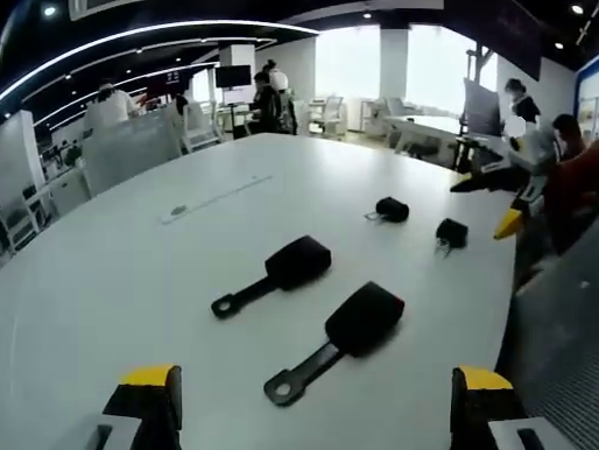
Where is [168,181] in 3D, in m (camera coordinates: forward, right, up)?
(0.692, -0.412, 0.145)

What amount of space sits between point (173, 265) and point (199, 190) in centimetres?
28.7

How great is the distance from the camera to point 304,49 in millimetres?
4442

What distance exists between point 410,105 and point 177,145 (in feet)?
12.45

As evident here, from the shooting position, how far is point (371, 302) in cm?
22.8

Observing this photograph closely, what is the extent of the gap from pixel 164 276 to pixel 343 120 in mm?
4479

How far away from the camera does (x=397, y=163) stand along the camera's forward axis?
68.6cm

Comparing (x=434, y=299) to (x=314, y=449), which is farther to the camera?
(x=434, y=299)

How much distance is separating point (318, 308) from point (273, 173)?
17.75 inches

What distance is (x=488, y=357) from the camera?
0.581ft

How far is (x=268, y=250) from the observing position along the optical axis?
1.185 feet

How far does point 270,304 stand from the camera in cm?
27.2

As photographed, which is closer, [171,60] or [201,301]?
[201,301]

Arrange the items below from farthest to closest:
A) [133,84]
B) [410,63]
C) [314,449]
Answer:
[133,84], [410,63], [314,449]

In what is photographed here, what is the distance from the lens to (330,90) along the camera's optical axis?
4468 millimetres

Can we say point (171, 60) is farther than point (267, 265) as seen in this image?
Yes

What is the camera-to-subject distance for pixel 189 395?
176 millimetres

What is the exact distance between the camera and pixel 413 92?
349.0cm

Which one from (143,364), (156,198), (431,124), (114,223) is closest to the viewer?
(143,364)

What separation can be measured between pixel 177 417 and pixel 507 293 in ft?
1.26

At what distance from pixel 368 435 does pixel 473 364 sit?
132 millimetres

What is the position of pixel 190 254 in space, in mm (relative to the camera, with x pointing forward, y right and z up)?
(364, -174, -44)

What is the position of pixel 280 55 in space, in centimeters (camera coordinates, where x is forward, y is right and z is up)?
(482.2, -50.6, 402.0)
